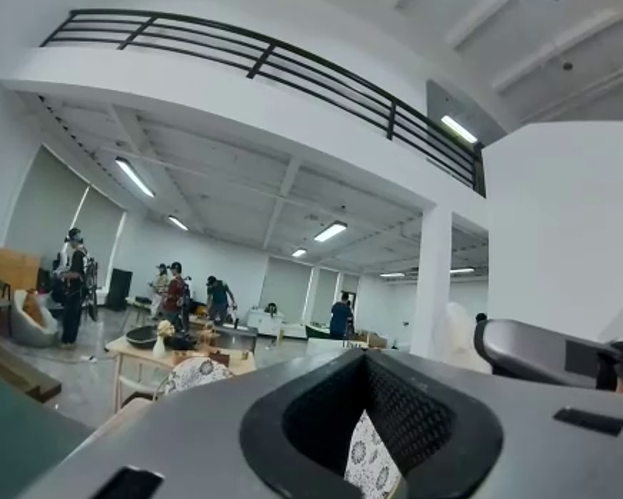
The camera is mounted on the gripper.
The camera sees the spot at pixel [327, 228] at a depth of 3.2 m.
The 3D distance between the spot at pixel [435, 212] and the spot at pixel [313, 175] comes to 1.4 m.
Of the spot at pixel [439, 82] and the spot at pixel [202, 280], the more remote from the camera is the spot at pixel [202, 280].
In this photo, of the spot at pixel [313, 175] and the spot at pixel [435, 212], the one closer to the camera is the spot at pixel [435, 212].
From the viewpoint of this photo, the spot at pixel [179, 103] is 1.3 m away.
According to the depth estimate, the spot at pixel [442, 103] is 3.3 m from the camera.
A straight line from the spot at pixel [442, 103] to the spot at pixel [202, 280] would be 7.3 m long.
